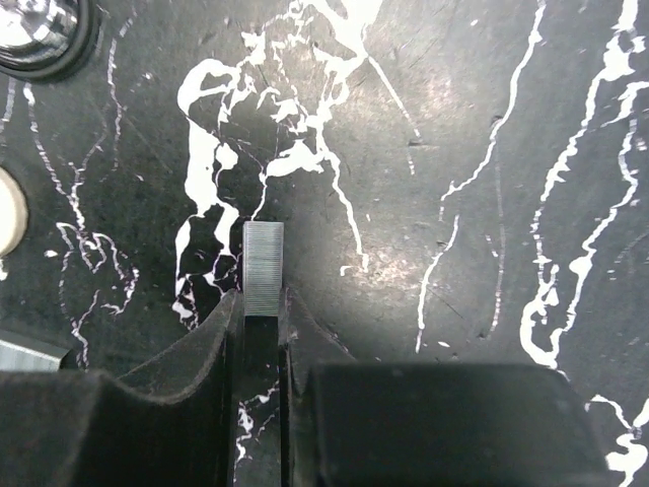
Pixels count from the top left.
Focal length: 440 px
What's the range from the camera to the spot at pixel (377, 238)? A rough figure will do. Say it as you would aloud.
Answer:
sixteen centimetres
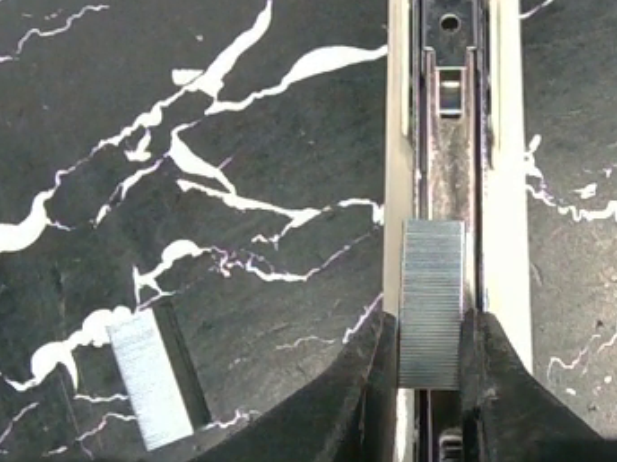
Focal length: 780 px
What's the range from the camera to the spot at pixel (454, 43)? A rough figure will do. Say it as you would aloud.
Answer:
seventeen centimetres
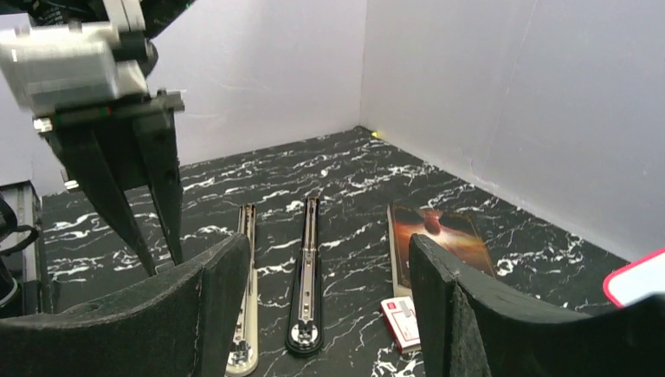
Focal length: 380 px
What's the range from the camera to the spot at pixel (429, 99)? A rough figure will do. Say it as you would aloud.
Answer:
eighty-three centimetres
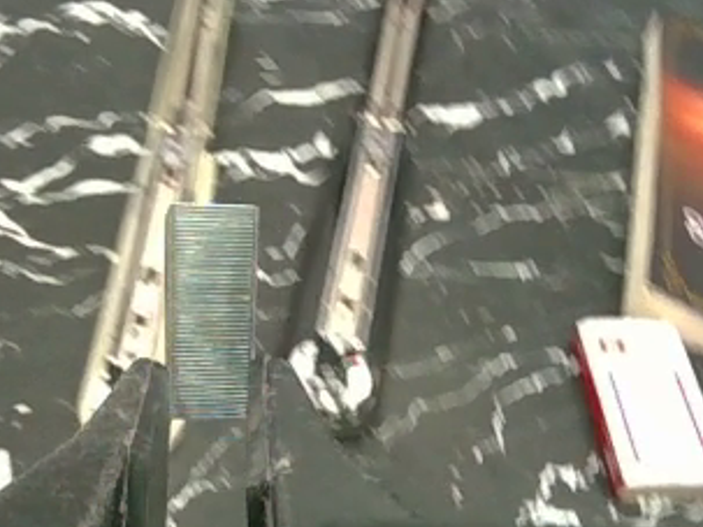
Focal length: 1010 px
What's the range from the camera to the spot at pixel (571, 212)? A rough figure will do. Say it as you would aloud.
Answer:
forty-five centimetres
